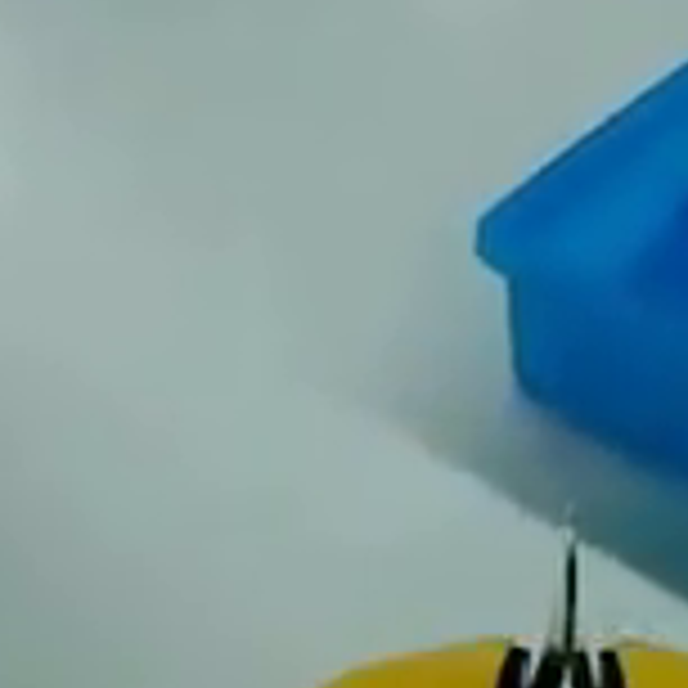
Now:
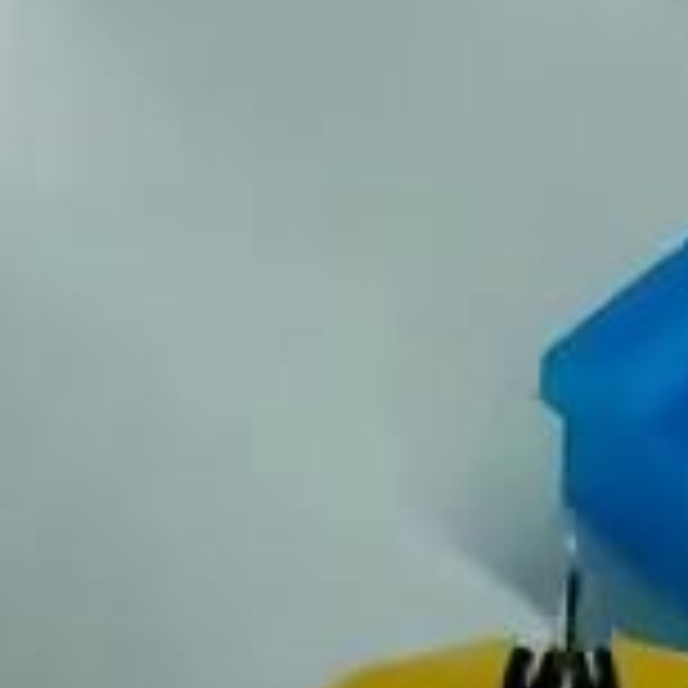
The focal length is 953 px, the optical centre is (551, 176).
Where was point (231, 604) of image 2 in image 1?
[183, 526]
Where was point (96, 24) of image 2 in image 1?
[20, 14]
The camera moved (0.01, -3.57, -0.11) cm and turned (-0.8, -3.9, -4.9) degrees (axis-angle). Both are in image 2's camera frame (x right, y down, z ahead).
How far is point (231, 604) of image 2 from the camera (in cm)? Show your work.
Match in image 1: (183, 526)
Lens distortion: too large to triangulate
Estimated depth: about 22.1 cm
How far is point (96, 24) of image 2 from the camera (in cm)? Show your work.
Match in image 1: (20, 14)
Lens distortion: too large to triangulate
Estimated depth: about 48.1 cm
